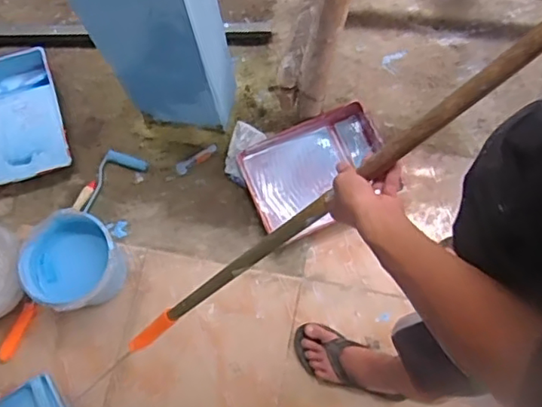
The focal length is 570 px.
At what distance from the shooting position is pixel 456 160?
1.528 m

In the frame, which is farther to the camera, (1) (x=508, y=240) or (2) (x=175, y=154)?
(2) (x=175, y=154)

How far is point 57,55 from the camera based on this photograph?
1.689 metres

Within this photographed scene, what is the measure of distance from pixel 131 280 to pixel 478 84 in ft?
3.663

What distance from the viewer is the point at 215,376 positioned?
1.404m

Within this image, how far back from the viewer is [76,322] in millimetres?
1445

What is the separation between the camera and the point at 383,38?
5.430ft

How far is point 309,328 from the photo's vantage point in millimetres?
1414

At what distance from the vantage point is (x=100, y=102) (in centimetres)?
165.2

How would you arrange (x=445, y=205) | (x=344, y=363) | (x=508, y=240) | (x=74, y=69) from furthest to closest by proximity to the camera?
(x=74, y=69) > (x=445, y=205) > (x=344, y=363) > (x=508, y=240)

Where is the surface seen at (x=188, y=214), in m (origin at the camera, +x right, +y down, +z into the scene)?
(-0.222, 0.028, 1.537)

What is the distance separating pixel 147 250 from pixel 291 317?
1.372ft

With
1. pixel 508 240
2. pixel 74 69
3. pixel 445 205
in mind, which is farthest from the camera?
pixel 74 69

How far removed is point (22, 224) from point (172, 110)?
1.758 feet

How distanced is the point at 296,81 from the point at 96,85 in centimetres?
64.8

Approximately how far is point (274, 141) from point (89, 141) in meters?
0.523

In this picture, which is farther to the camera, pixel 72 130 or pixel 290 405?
pixel 72 130

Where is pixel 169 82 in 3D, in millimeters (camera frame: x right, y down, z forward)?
(-235, -282, 1308)

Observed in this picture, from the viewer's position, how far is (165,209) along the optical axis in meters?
1.544

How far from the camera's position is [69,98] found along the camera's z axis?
1.651 m

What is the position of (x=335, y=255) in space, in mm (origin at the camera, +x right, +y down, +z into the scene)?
(168, 135, 1479)

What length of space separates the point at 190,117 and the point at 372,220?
3.095 feet

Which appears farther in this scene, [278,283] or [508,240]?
[278,283]
